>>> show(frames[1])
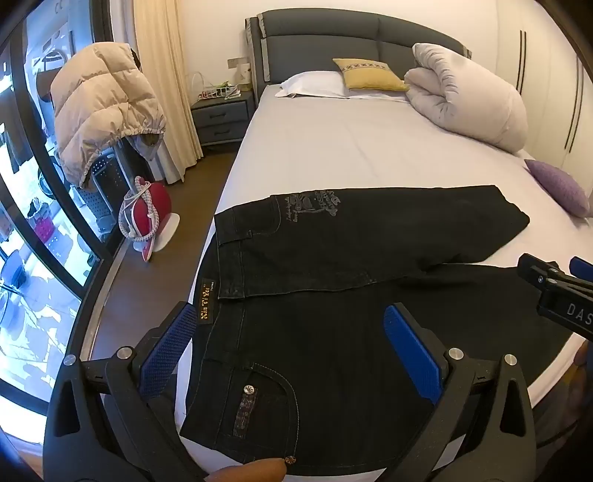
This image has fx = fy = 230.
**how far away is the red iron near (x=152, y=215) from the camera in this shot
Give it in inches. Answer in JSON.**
{"result_in": 41.0}

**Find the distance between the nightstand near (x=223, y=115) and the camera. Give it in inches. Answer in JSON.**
{"result_in": 61.0}

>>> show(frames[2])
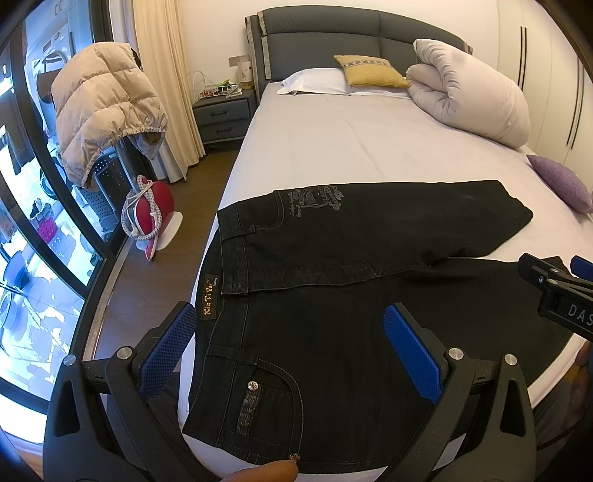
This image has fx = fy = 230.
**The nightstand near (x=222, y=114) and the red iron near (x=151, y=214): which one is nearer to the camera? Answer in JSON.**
{"result": "red iron"}

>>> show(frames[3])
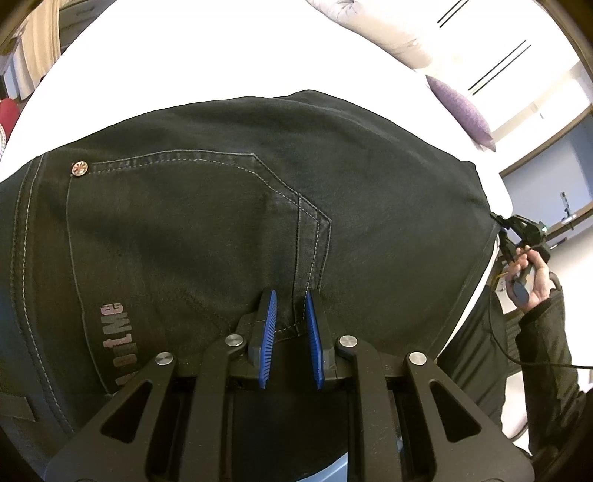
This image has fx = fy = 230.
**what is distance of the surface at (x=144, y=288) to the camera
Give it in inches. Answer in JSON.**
{"result_in": 3.9}

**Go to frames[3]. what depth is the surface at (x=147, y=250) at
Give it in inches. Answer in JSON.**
{"result_in": 4.0}

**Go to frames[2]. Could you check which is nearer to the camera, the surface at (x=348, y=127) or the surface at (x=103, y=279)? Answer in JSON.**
{"result": "surface at (x=348, y=127)"}

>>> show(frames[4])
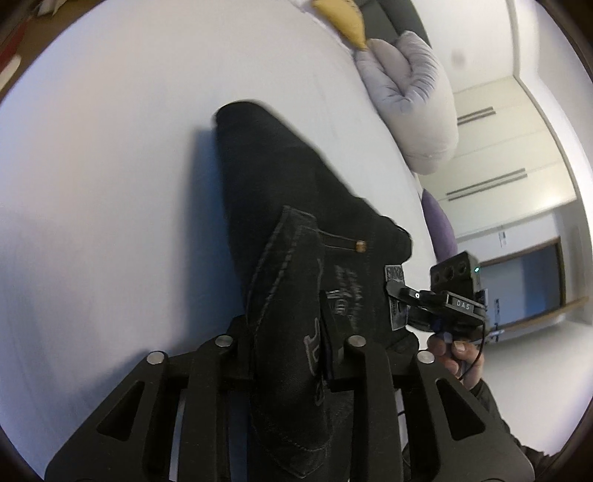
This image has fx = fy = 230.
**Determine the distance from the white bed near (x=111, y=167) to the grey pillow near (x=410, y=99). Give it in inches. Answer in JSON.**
{"result_in": 40.8}

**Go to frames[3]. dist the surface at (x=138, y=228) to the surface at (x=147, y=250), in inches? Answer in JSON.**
{"result_in": 0.5}

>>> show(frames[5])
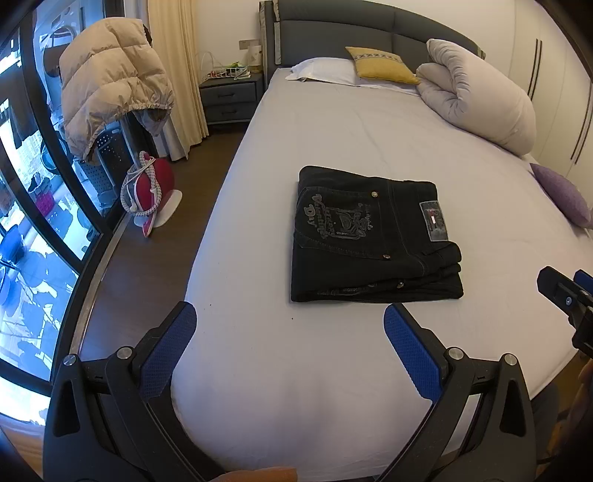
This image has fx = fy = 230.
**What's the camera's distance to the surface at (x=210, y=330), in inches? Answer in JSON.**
{"result_in": 9.7}

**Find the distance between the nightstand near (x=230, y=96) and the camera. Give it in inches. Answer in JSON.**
{"result_in": 54.9}

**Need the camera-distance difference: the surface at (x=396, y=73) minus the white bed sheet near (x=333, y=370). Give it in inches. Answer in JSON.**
{"result_in": 30.4}

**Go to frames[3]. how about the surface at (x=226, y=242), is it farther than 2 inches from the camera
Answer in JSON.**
{"result": true}

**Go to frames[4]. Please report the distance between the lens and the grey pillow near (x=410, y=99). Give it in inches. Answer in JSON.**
{"result_in": 28.9}

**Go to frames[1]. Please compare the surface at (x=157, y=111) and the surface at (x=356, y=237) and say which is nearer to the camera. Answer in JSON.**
{"result": "surface at (x=356, y=237)"}

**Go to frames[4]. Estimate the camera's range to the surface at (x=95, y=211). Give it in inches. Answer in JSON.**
{"result_in": 3.8}

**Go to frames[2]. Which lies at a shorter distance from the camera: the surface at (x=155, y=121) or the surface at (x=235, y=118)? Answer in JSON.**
{"result": "surface at (x=155, y=121)"}

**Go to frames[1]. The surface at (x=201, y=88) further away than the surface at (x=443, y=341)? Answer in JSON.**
{"result": true}

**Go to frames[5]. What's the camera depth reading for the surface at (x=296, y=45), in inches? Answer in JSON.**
{"result_in": 47.2}

